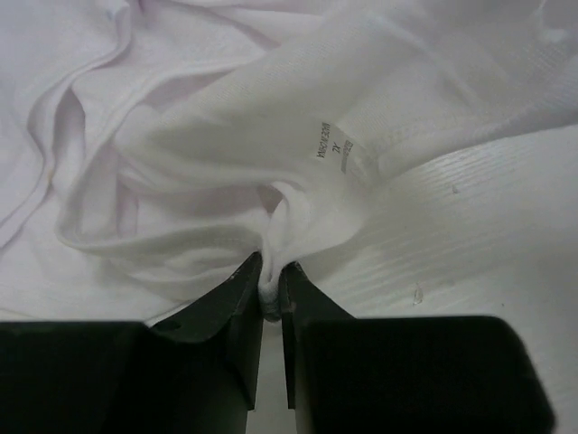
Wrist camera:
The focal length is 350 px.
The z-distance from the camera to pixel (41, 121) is 16.6 cm.
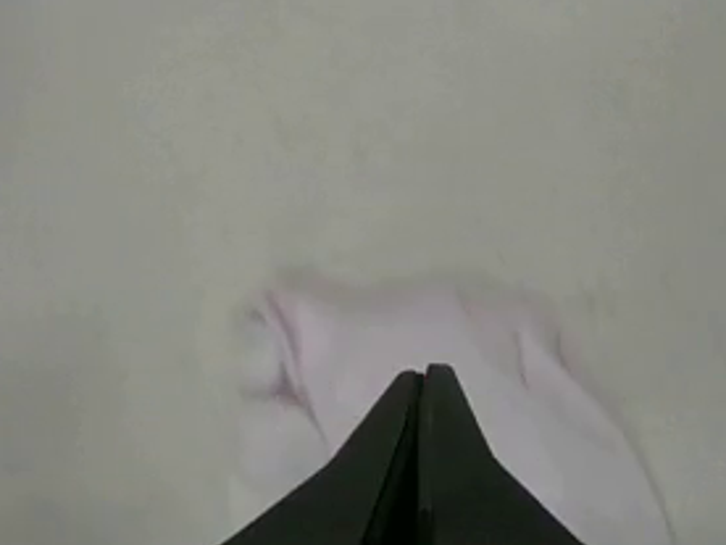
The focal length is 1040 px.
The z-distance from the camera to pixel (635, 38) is 29.1 cm.
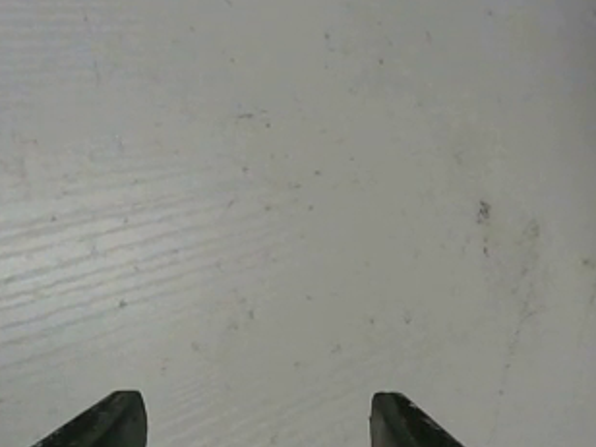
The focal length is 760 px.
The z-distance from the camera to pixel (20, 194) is 21.4 cm.
